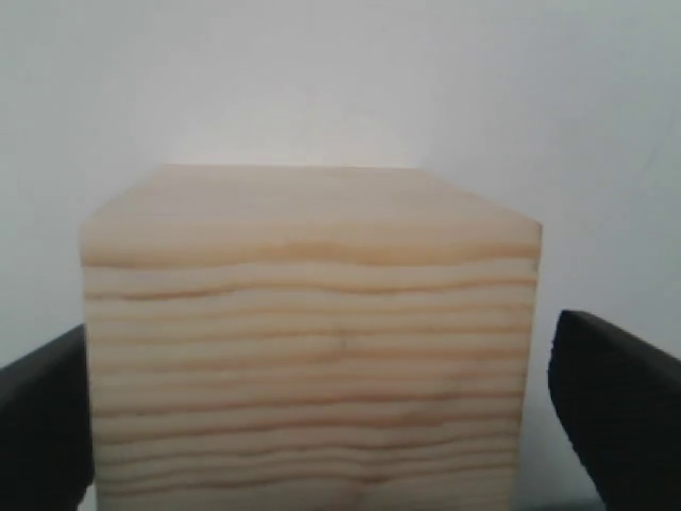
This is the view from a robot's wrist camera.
The distance between the camera and the surface at x=368, y=17 comes out to 15.6 centimeters.
The surface at x=248, y=165 appears at a camera distance of 15.8 centimeters.
The depth of the surface at x=633, y=300 is 19.2 centimeters.
The distance between the camera and the surface at x=484, y=153 comes out to 17.1 centimeters.
distance from the surface at x=472, y=167 to the surface at x=248, y=165 is roughly 7.2 centimeters
For the surface at x=303, y=447 versus the surface at x=472, y=167, closer to the camera is the surface at x=303, y=447.
The distance of the surface at x=368, y=17 from the surface at x=533, y=405 is about 14.8 centimeters.
